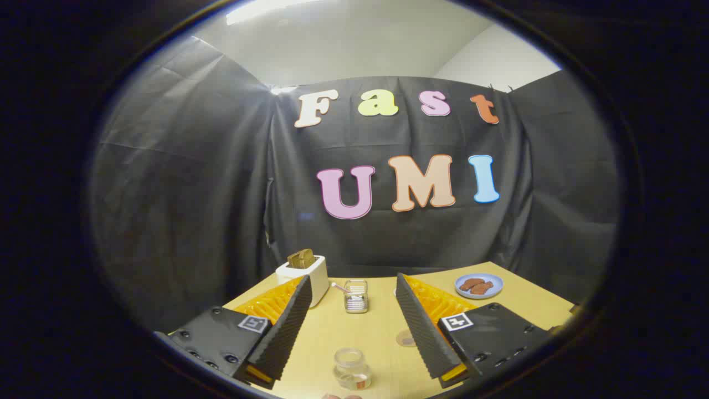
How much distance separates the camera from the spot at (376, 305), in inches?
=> 20 inches.
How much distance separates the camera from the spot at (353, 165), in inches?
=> 35 inches.
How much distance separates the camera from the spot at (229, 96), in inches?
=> 23 inches.
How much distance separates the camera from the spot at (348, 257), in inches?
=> 35 inches.
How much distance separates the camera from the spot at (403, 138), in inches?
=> 34 inches.
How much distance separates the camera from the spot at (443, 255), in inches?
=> 34 inches.
